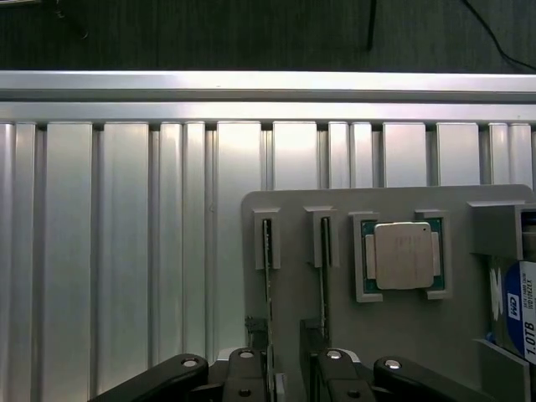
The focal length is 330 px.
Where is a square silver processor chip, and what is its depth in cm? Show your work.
Position in the image: (403, 244)
Edges: (403, 223), (405, 289)
Size in the image = sqrt((405 - 403)^2 + (289 - 223)^2) = 66 px
Real size ≈ 4.3 cm
Depth = focal length * real size / size in the image = 330 * 4.3 / 66 = 21.5 cm
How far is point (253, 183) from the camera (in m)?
0.232
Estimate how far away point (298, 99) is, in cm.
24.1
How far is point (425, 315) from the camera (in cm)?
22.4
